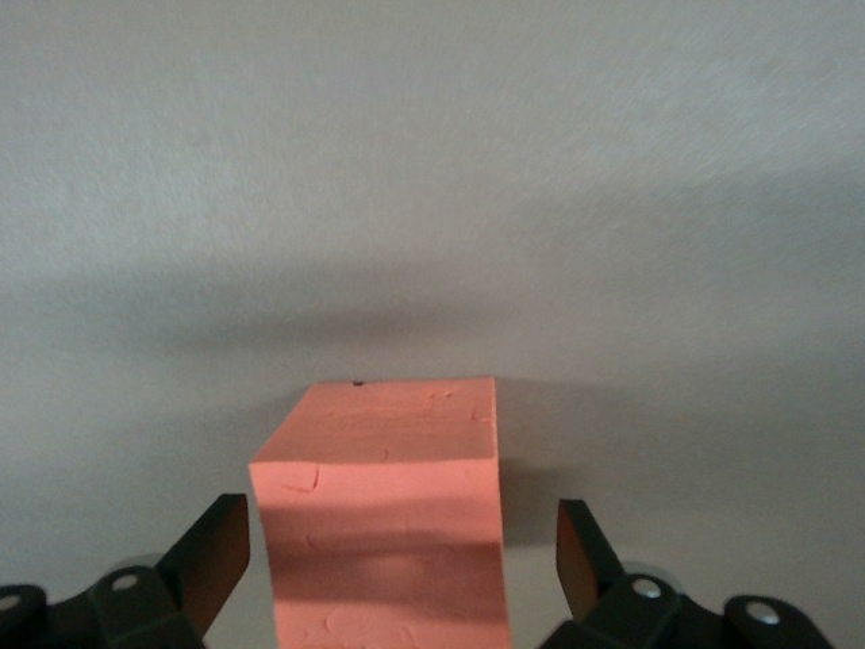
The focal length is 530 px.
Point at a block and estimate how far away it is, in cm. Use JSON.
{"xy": [376, 476], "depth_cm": 11.9}
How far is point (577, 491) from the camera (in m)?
0.178
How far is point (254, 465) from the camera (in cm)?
12.3
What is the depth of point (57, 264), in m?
0.176
